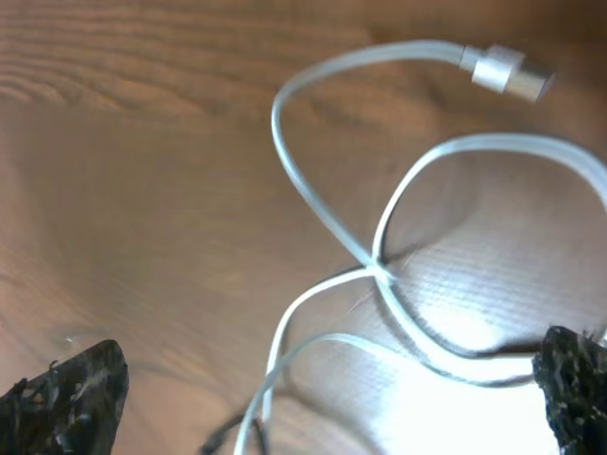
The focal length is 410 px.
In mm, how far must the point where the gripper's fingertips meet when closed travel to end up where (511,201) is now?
112

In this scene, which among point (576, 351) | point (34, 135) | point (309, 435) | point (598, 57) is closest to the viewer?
point (576, 351)

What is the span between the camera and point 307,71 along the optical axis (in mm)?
207

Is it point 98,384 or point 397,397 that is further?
point 397,397

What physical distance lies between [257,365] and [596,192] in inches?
7.72

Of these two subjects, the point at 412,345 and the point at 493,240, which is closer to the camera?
the point at 493,240

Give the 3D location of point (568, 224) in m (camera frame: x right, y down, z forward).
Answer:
(0.100, -0.001, 0.149)

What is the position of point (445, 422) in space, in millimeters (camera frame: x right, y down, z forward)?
(66, 90, 185)

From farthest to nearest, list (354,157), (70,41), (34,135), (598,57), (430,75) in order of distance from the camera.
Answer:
(34,135) > (70,41) > (354,157) > (430,75) > (598,57)

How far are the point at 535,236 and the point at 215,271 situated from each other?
0.593 feet

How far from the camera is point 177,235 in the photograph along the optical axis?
0.278 m

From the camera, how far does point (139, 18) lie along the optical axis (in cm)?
27.6

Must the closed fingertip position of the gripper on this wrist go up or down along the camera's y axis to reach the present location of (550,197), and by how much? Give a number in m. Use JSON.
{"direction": "up", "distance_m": 0.046}

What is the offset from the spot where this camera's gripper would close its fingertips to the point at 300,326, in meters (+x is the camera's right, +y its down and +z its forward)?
(-0.005, 0.020, 0.133)

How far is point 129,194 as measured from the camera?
0.995 feet

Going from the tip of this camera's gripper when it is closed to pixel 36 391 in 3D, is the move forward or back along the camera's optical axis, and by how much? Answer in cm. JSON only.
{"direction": "back", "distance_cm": 2.2}

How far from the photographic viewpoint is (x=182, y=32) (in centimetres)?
25.4

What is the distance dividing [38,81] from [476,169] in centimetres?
37.4

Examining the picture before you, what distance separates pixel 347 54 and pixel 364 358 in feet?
0.489

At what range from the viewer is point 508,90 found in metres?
0.156

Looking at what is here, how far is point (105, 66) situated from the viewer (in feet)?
0.996

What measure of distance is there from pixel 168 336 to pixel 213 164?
0.429ft

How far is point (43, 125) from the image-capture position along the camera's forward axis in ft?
1.199

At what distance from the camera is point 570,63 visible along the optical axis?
14.3cm

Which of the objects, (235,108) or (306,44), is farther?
(235,108)

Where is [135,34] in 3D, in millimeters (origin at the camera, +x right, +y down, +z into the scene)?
(-113, -131, 281)

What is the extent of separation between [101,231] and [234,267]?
144 millimetres
